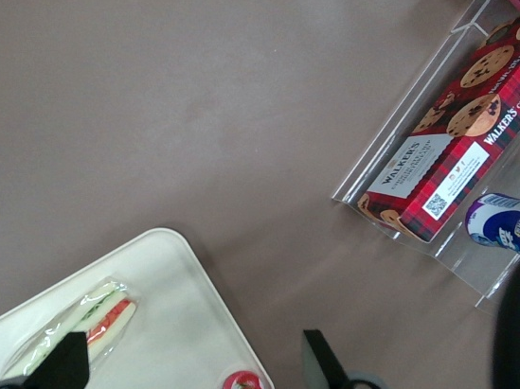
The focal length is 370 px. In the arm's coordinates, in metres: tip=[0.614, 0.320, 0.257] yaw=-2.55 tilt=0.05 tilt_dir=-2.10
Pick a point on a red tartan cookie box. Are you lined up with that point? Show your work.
Red tartan cookie box: pixel (473, 122)
Going straight down, the gripper lands at: (203, 232)
Error right in the picture ≈ 0.234 m
Error up in the picture ≈ 0.105 m
Picture right, in the arm's axes = (cos(yaw), sin(yaw)) = (cos(-2.55), sin(-2.55)) = (-0.830, -0.558)
Picture up, in the arm's axes = (-sin(yaw), cos(yaw)) = (0.558, -0.830)
Move = error right · picture right + error up · picture up = 0.234 · (-0.830, -0.558) + 0.105 · (0.558, -0.830) = (-0.136, -0.218) m
New position = tip + move = (0.614, 0.320) + (-0.136, -0.218) = (0.478, 0.102) m
Length of the move = √((-0.136)² + (-0.218)²) = 0.257 m
Lined up (within 0.02 m)? 0.257 ≥ 0.02, so no
